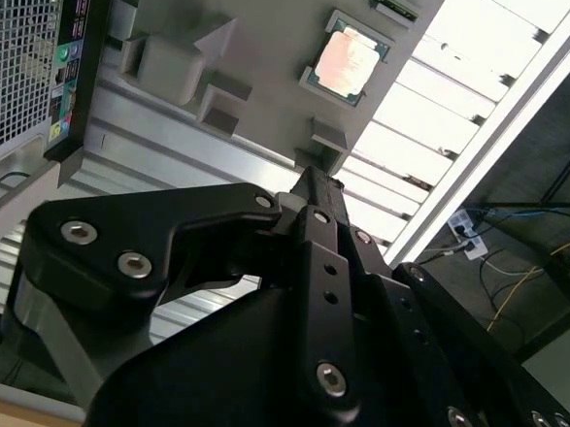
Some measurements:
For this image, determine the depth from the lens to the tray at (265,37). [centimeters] It's roughly 31.5 centimeters from the lens.
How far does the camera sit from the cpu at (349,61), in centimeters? The depth is 30.7 centimeters.
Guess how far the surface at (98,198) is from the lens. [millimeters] About 83 millimeters.
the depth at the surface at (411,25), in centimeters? Depth: 28.2 centimeters.
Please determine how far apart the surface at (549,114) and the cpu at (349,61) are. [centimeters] Estimated: 112.6 centimeters.
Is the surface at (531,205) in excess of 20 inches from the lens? yes
